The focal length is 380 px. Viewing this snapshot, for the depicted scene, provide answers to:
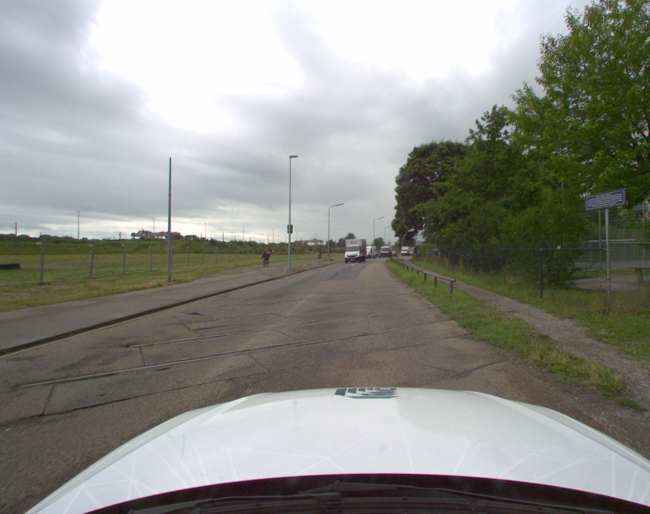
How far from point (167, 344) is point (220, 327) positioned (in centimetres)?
130

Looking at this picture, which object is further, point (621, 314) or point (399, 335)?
point (621, 314)

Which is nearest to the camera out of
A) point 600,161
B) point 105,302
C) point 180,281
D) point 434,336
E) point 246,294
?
point 434,336

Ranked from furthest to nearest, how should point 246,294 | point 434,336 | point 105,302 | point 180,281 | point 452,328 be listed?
point 180,281
point 246,294
point 105,302
point 452,328
point 434,336

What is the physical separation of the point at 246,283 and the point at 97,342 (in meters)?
10.7

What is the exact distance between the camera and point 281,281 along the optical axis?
18.9 meters

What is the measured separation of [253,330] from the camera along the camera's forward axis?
288 inches

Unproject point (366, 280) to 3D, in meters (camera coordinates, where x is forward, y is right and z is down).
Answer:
(18.54, 2.13, 1.15)

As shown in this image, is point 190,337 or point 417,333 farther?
point 190,337

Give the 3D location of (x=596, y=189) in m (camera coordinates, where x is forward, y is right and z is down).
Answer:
(9.16, 7.11, -1.73)

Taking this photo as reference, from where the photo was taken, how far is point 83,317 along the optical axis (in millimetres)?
9171

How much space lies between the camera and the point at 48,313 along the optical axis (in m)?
9.77

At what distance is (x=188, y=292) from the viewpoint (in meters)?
14.0

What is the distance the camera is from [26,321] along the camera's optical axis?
8581mm

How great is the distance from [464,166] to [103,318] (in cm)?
2246

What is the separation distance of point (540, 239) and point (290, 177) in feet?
64.7

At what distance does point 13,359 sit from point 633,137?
50.4 feet

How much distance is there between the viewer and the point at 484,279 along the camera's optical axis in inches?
622

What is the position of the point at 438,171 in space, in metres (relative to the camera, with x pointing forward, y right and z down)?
(39.66, 12.38, -9.12)

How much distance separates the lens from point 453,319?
7769 millimetres

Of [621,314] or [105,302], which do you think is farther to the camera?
[105,302]

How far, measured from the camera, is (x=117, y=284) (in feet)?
54.7

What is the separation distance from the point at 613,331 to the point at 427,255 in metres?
26.5
